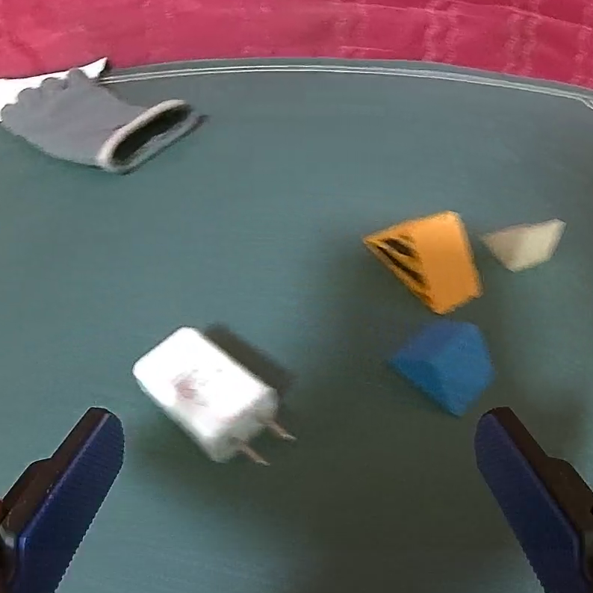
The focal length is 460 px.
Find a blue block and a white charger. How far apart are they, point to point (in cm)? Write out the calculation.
Blue block: at (443, 364), depth ≈ 16.3 cm
White charger: at (207, 390), depth ≈ 15.1 cm
Gap across the image ≈ 8.5 cm
Depth gap = 16.3 - 15.1 = 1.2 cm
Total distance = √(gap across the image² + depth gap²) = √(8.5² + 1.2²) = 8.6 cm
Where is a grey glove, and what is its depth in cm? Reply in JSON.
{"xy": [104, 125], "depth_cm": 29.8}
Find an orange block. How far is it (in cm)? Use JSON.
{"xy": [426, 259], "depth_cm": 20.0}
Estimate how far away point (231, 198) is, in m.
0.26
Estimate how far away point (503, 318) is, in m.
0.20
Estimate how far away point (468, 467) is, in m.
0.15
